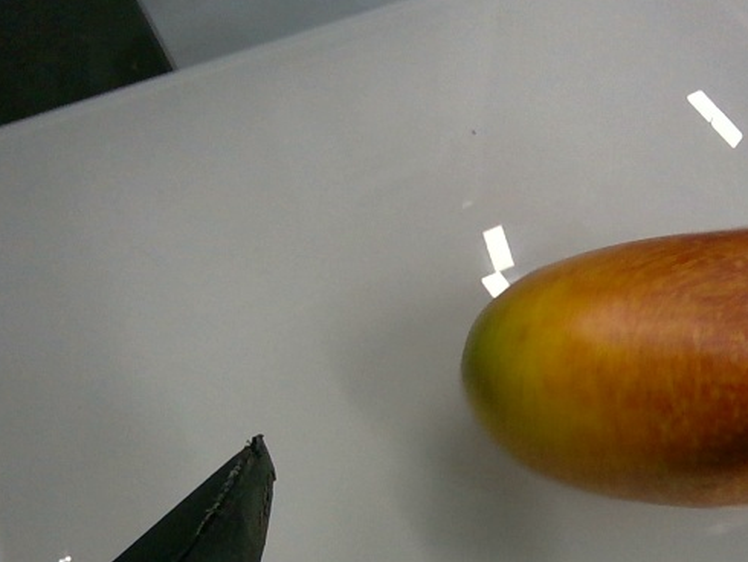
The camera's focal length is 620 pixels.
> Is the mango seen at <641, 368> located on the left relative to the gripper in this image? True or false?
false
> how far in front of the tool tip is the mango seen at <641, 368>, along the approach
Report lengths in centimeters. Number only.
1.4
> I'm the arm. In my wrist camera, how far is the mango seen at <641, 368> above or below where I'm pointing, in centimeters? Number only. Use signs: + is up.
+0.8
